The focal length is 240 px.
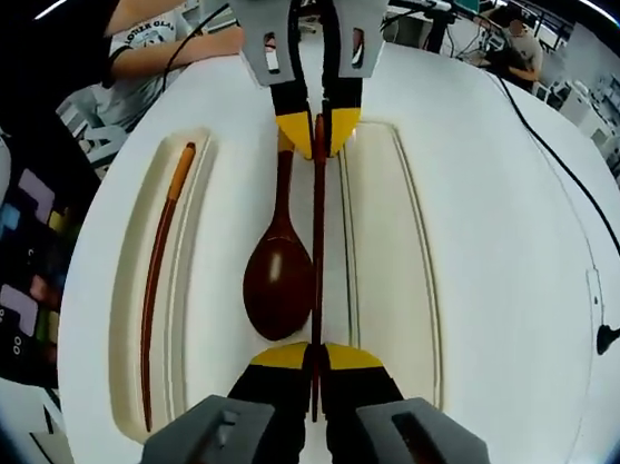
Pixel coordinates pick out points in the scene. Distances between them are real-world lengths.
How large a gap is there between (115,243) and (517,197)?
0.373m

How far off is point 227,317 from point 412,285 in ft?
0.372

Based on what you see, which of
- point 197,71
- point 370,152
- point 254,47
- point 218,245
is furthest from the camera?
point 197,71

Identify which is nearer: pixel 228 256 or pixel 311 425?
pixel 311 425

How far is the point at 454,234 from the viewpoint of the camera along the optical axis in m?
0.146

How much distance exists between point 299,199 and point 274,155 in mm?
50

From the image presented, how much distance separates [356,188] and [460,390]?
15.7cm

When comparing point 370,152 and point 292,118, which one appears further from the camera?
point 370,152

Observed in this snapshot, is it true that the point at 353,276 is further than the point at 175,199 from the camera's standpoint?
No

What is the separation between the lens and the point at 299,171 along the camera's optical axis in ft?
0.565

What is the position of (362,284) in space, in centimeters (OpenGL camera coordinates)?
(3.1, -3.1, -13.4)

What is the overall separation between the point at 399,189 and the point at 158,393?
224mm

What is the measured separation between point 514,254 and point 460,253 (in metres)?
0.061

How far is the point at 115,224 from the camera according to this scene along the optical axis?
16.1cm

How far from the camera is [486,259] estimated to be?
13.5 centimetres

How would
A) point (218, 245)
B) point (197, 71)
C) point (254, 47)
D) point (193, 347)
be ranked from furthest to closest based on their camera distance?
point (197, 71), point (218, 245), point (193, 347), point (254, 47)

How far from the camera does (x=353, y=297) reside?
130mm

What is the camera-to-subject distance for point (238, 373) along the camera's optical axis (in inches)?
4.42

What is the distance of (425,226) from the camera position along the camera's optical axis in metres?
0.149

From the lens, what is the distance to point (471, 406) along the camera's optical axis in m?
0.091

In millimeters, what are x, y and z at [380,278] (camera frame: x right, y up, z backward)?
(42, -28, -135)

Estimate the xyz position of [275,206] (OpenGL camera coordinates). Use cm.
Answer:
(-2.3, 1.7, -15.2)

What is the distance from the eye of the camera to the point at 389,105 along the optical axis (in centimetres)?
21.3
